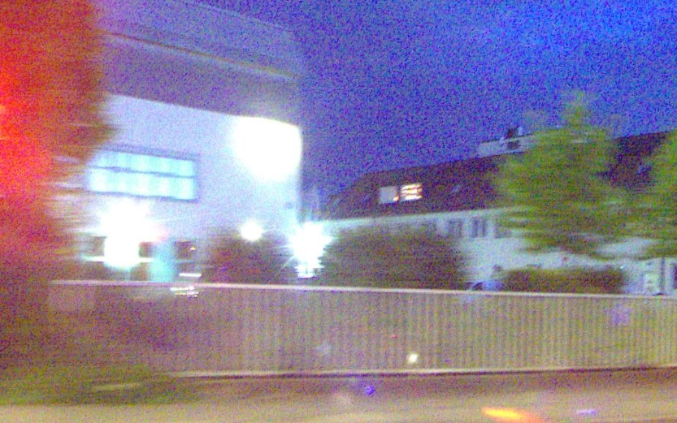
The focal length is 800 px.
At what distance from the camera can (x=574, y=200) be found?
1495 centimetres

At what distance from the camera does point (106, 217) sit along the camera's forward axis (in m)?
32.4

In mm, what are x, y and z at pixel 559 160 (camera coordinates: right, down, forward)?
(4112, -889, 15131)

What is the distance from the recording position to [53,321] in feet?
33.3

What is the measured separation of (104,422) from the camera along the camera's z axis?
8.61 meters

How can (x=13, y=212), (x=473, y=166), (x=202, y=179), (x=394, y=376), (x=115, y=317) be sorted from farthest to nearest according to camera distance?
(x=473, y=166) > (x=202, y=179) > (x=13, y=212) > (x=394, y=376) > (x=115, y=317)

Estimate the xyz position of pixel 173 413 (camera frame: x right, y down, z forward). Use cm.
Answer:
(-196, 230, 929)

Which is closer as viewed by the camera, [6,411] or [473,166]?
[6,411]

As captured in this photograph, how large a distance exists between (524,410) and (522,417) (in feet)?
1.74

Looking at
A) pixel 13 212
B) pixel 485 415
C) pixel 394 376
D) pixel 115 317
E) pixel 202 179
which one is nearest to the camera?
pixel 485 415

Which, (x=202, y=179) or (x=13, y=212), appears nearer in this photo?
(x=13, y=212)

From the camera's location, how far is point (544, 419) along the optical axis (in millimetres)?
9580

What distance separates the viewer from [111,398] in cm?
988

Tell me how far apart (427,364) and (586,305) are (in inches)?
126

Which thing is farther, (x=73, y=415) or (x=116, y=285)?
(x=116, y=285)

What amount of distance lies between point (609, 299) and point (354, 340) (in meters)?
4.89

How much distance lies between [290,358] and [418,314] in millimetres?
2368

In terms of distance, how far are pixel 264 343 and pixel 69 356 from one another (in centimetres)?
257

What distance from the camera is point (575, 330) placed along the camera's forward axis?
44.0ft

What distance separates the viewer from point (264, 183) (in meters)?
37.8

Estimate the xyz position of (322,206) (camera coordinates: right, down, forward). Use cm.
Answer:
(-153, -32, 7396)

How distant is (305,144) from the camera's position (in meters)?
39.6

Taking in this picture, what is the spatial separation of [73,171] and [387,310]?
12.0m
